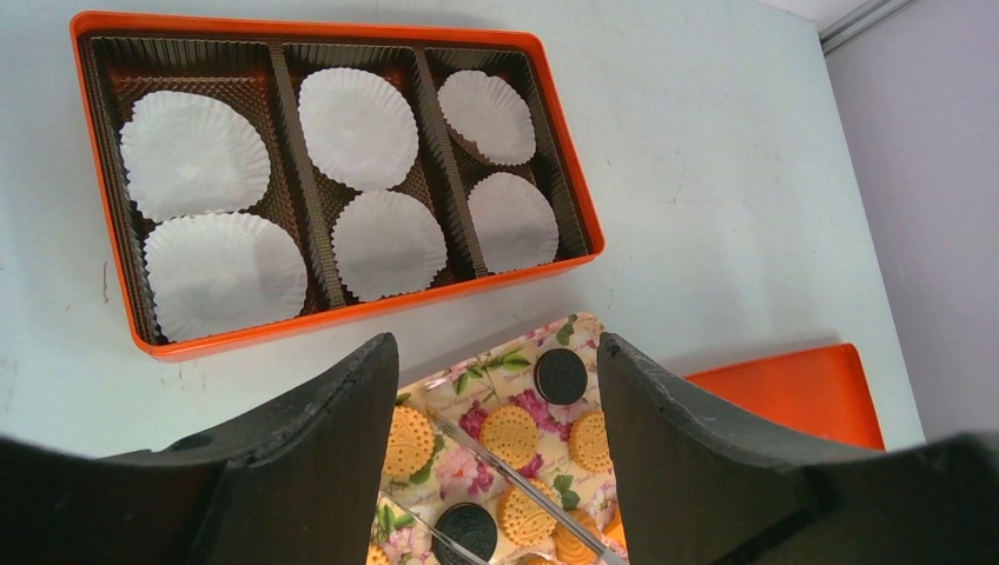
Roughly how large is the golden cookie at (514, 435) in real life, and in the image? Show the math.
Physical size ≈ 4.6 cm
Edge pixels: (487, 415), (535, 450)
Size in the image = √((535 − 487)² + (450 − 415)²) = 59 px
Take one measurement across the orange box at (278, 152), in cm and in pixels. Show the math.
Physical size ≈ 32.6 cm
Edge pixels: (101, 193), (555, 90)
Size in the image = √((555 − 101)² + (193 − 90)²) = 466 px
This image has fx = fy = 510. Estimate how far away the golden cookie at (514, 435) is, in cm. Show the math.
Distance = focal length × physical size ÷ size in the image = 510 × 4.6 ÷ 59 = 39.8 cm
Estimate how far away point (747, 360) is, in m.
0.534
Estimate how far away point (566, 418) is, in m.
0.419
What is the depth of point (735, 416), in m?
0.086
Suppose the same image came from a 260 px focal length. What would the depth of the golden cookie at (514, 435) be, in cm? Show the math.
Distance = focal length × physical size ÷ size in the image = 260 × 4.6 ÷ 59 = 20.3 cm
